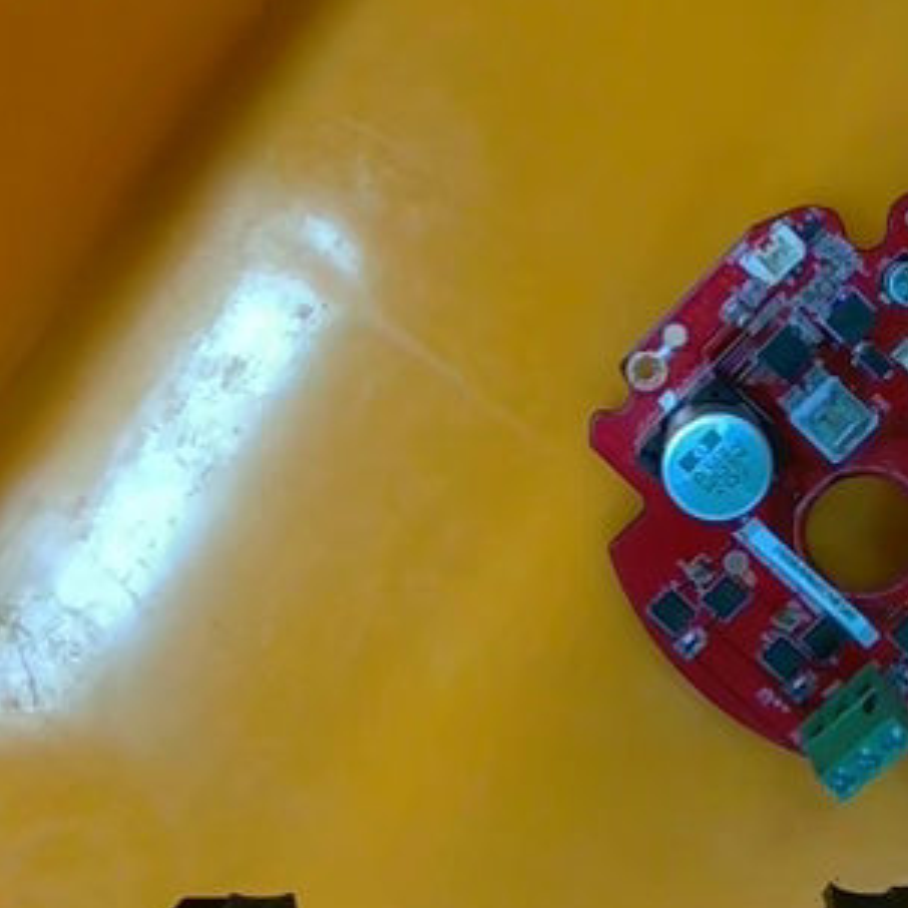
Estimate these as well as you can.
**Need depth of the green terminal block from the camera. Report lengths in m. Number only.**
0.177

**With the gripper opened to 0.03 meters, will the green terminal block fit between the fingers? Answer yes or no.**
yes

